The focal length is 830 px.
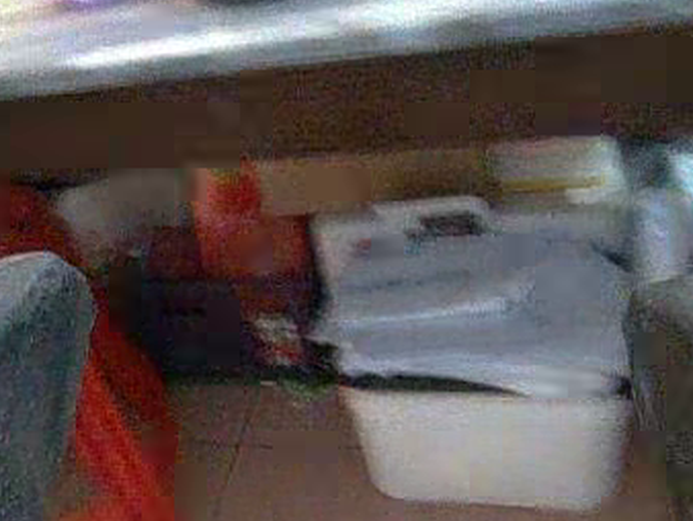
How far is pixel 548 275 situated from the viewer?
973 millimetres

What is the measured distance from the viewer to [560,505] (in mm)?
1032

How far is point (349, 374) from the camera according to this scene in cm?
94.8

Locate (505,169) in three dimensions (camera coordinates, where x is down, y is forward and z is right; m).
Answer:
(-0.112, 1.041, 0.192)

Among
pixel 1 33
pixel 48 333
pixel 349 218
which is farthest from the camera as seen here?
pixel 349 218

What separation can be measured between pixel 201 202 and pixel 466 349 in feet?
1.453

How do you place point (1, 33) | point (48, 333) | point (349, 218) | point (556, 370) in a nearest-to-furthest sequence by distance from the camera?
point (48, 333)
point (1, 33)
point (556, 370)
point (349, 218)

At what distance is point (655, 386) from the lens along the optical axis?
0.322 feet

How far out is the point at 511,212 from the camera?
1.038 meters

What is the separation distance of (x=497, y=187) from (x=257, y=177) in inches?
12.06

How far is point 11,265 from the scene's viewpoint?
9.0 centimetres

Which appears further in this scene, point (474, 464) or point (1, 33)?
point (474, 464)

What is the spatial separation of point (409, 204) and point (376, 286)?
4.23 inches

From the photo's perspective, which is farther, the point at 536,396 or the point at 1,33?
the point at 536,396

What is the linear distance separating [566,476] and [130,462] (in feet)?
1.672

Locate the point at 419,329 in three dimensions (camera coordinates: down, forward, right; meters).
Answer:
(0.077, 0.955, 0.080)

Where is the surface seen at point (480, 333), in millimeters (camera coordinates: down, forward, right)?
(81, 949, 148)

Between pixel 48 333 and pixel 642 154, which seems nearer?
pixel 48 333

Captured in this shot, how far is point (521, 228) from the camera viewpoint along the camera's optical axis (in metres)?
1.036

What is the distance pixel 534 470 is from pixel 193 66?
2.279ft

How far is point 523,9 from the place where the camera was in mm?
449

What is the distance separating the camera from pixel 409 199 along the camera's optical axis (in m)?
1.066

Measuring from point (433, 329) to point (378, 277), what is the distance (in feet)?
0.368
